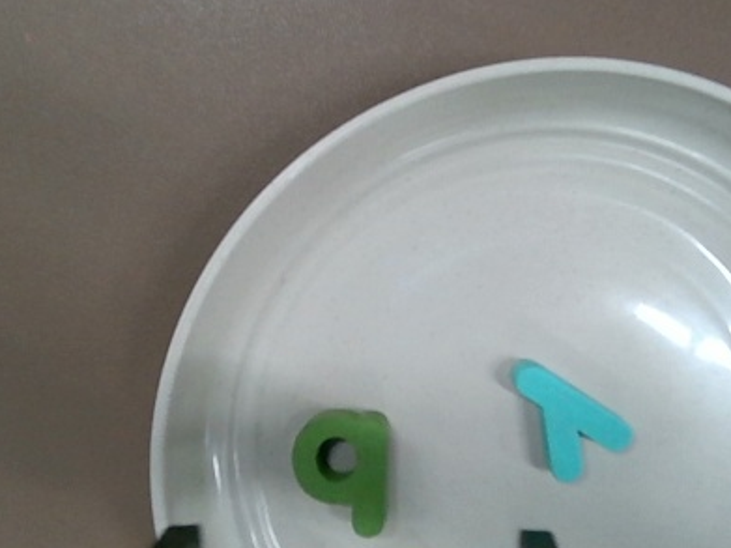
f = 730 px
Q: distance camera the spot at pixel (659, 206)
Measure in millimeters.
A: The distance from the camera to the spot at pixel (659, 206) is 182 millimeters.
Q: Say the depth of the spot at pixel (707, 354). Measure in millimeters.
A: The photo places the spot at pixel (707, 354) at a depth of 187 millimeters.
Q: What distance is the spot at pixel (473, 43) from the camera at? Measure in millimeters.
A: Measured from the camera, the spot at pixel (473, 43) is 188 millimeters away.
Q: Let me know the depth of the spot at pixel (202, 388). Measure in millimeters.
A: The camera depth at the spot at pixel (202, 388) is 179 millimeters.
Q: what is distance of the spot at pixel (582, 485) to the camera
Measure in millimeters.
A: The camera is separated from the spot at pixel (582, 485) by 192 millimeters.
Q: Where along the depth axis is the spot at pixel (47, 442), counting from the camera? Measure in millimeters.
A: The distance from the camera to the spot at pixel (47, 442) is 202 millimeters.
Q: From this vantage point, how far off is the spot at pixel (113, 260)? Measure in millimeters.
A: The distance from the camera to the spot at pixel (113, 260) is 197 millimeters.
